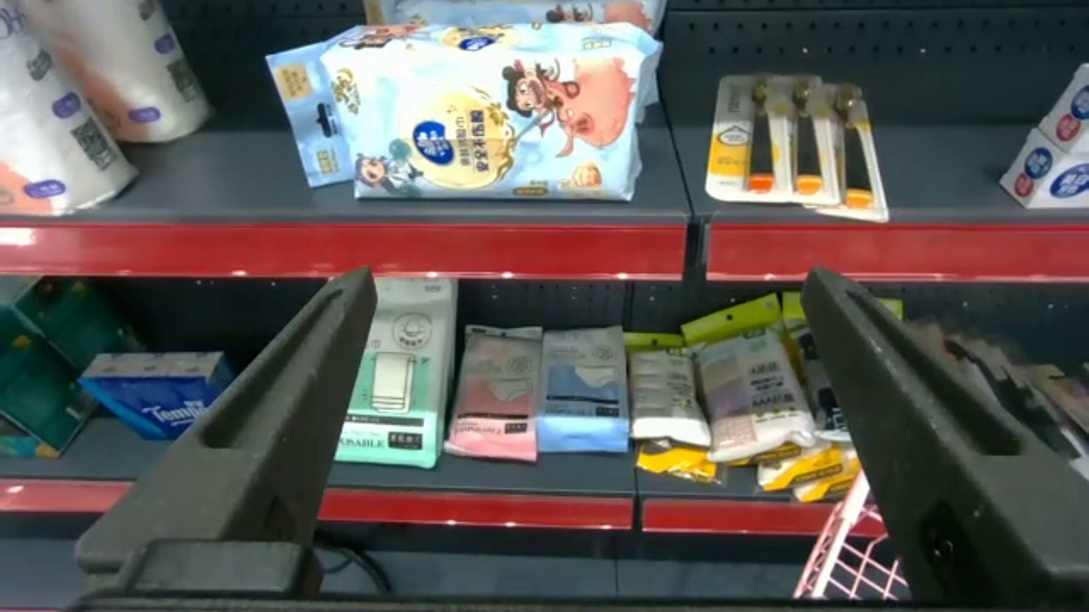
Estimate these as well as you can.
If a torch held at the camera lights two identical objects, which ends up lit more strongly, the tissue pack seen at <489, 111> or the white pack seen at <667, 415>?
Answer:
the tissue pack
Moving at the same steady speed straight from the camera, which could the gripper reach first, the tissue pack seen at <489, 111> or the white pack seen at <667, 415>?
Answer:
the tissue pack
